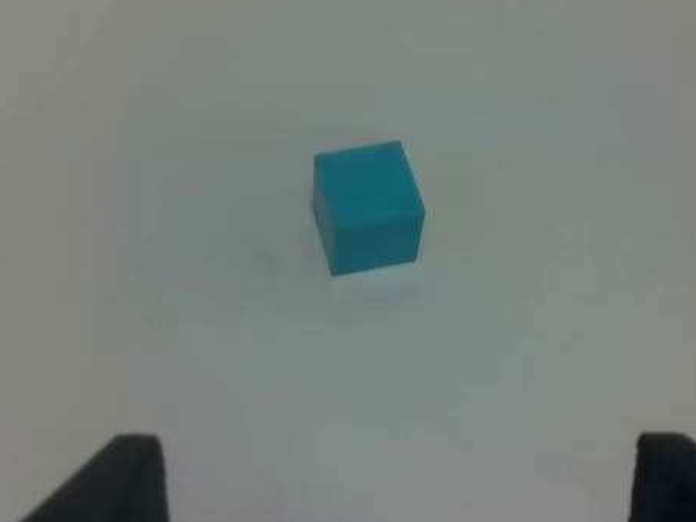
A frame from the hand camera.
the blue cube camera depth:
40.0 centimeters.
